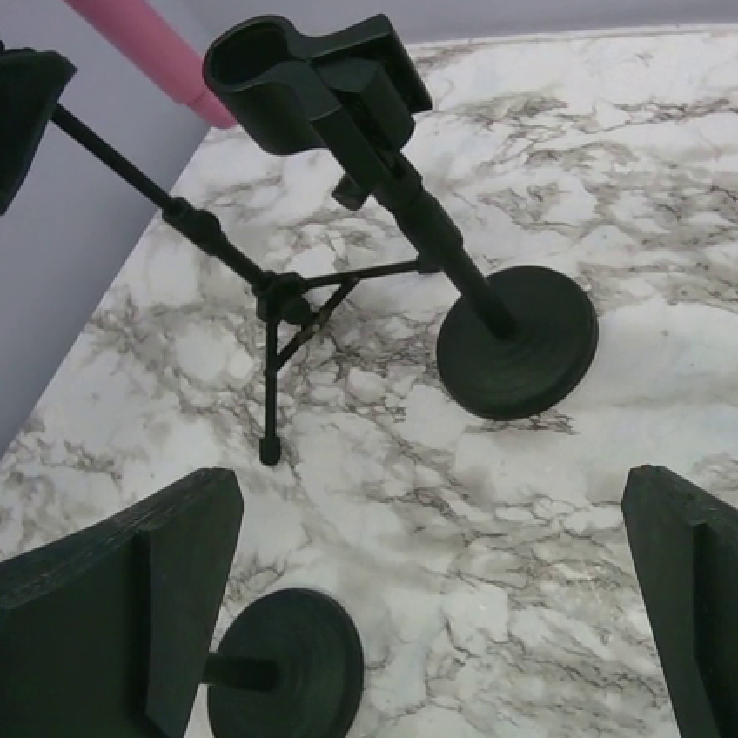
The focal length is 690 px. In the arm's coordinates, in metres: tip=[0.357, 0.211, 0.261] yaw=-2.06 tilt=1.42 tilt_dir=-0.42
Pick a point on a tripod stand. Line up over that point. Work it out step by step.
Tripod stand: at (343, 91)
Going straight down, the gripper lands at: (652, 658)
Gap right in the picture ~ -0.043 m
Gap up in the picture ~ 0.170 m
Picture right, in the arm's axes = (cos(yaw), sin(yaw)) = (cos(-2.06), sin(-2.06)) = (-0.470, -0.883)
Picture up, in the arm's axes = (-sin(yaw), cos(yaw)) = (0.883, -0.470)
Move = gap right * picture right + gap up * picture up = -0.043 * (-0.470, -0.883) + 0.170 * (0.883, -0.470) = (0.170, -0.042) m
New position = tip + move = (0.357, 0.211) + (0.170, -0.042) = (0.527, 0.169) m
Length of the move = sqrt(0.170**2 + (-0.042)**2) = 0.175 m
Lined up to begin with (within 0.02 m)? 0.175 >= 0.02, so no
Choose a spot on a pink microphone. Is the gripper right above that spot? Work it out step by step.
Pink microphone: at (131, 33)
Going straight down, the gripper lands at: (652, 658)
Gap right in the picture ~ -0.205 m
Gap up in the picture ~ 0.324 m
Picture right, in the arm's axes = (cos(yaw), sin(yaw)) = (cos(-2.06), sin(-2.06)) = (-0.470, -0.883)
Picture up, in the arm's axes = (-sin(yaw), cos(yaw)) = (0.883, -0.470)
Move = gap right * picture right + gap up * picture up = -0.205 * (-0.470, -0.883) + 0.324 * (0.883, -0.470) = (0.382, 0.029) m
New position = tip + move = (0.357, 0.211) + (0.382, 0.029) = (0.739, 0.240) m
Length of the move = sqrt(0.382**2 + 0.029**2) = 0.383 m
Lined up (within 0.02 m)? 0.383 >= 0.02, so no
